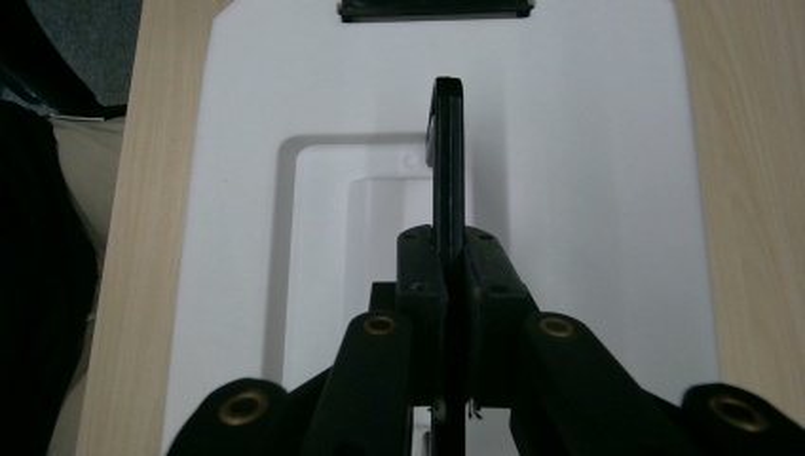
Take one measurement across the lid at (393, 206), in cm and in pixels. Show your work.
Actual size ≈ 15.7 cm
Edges: (187, 224), (698, 180)
Apparent size = √((698 − 187)² + (224 − 180)²) = 513 px
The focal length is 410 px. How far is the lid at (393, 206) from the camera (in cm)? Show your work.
Distance = focal length × actual size ÷ apparent size = 410 × 15.7 ÷ 513 = 12.5 cm
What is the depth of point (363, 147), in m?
0.138
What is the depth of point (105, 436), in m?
0.289
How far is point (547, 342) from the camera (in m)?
0.065
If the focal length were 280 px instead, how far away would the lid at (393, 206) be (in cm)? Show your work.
Distance = focal length × actual size ÷ apparent size = 280 × 15.7 ÷ 513 = 8.6 cm
